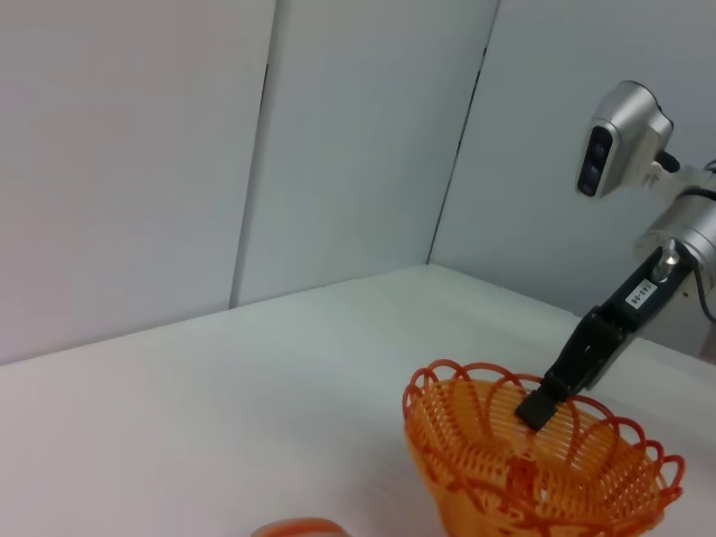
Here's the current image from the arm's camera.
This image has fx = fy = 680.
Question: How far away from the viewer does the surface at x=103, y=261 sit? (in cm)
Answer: 47.4 centimetres.

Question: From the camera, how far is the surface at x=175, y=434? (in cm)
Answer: 40.6 centimetres.

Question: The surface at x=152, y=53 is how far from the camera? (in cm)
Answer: 44.2 centimetres.

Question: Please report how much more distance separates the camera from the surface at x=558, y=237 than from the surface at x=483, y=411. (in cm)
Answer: 43.8 centimetres.

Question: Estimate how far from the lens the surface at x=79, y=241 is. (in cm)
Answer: 45.2 centimetres.

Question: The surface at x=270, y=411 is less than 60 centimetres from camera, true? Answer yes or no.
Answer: Yes.

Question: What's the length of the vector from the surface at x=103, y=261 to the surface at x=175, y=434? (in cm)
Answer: 14.1 centimetres.

